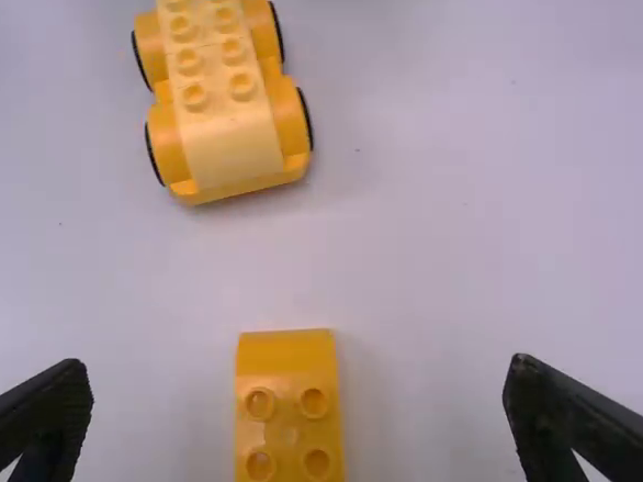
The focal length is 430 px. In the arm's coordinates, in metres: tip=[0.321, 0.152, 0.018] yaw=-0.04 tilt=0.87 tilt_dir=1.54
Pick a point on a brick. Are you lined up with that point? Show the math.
Brick: pixel (289, 410)
Where the gripper would land if lowered straight down: (298, 388)
Error right in the image ≈ -0.003 m
Error up in the image ≈ -0.005 m
Image right, in the arm's axes = (cos(yaw), sin(yaw)) = (cos(-0.04), sin(-0.04)) = (0.999, -0.040)
Image up, in the arm's axes = (-sin(yaw), cos(yaw)) = (0.040, 0.999)
Move = error right × image right + error up × image up = -0.003 × (0.999, -0.040) + (-0.005) × (0.040, 0.999) = (-0.003, -0.005) m
Target = tip + move = (0.321, 0.152) + (-0.003, -0.005) = (0.318, 0.147) m
Length of the move = √((-0.003)² + (-0.005)²) = 0.006 m
Lined up (within 0.02 m)? 0.006 < 0.02, so yes
